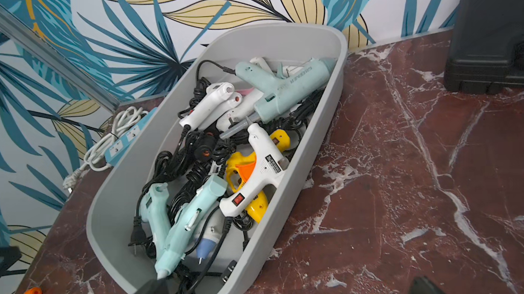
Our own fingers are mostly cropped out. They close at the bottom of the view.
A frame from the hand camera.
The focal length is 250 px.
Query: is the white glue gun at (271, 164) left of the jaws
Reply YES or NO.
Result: YES
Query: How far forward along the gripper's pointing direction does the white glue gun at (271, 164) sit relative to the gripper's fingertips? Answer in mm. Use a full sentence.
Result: The approach-axis offset between the TCP and the white glue gun at (271, 164) is 249 millimetres.
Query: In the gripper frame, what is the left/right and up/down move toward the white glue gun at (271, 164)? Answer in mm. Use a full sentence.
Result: The in-plane displacement from the gripper axis to the white glue gun at (271, 164) amounts to 24 millimetres left and 92 millimetres down.
